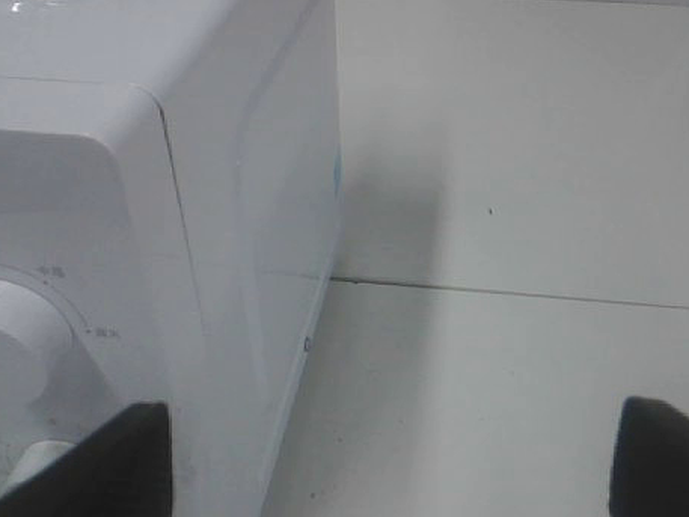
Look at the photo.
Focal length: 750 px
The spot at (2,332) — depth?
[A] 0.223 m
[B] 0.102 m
A
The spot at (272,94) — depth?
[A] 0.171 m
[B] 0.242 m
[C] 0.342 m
C
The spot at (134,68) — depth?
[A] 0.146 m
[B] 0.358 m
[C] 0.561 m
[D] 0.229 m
D
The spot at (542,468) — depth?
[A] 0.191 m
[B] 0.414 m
B
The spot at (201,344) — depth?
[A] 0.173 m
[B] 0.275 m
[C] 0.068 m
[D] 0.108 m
B
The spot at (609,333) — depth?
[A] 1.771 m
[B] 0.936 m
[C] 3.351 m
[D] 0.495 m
D
